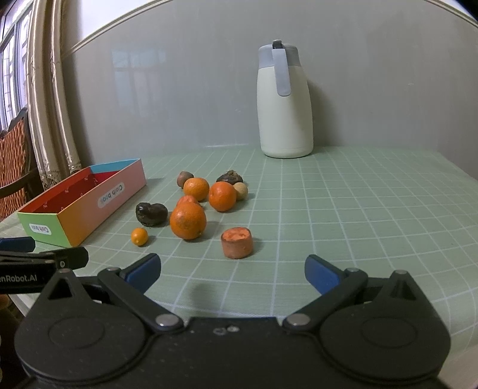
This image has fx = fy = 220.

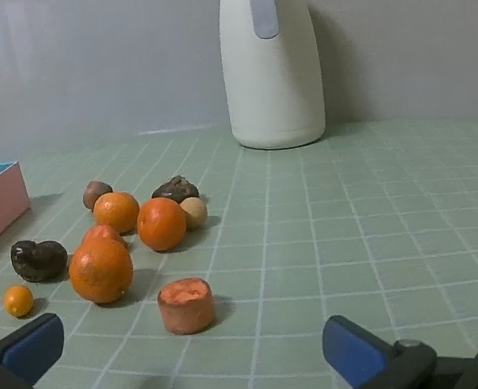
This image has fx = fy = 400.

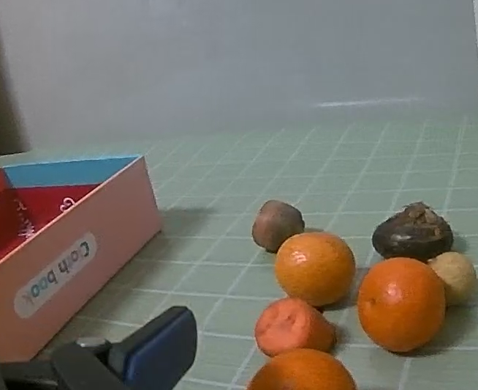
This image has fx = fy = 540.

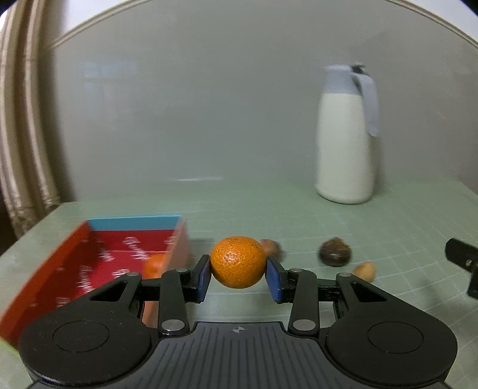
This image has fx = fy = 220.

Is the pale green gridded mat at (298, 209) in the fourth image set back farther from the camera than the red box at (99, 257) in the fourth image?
Yes.
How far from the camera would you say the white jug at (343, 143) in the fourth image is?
About 0.355 metres.
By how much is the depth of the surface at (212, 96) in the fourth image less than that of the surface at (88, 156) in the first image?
0.323 metres.
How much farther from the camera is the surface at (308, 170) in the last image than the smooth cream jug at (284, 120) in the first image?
0.069 metres.
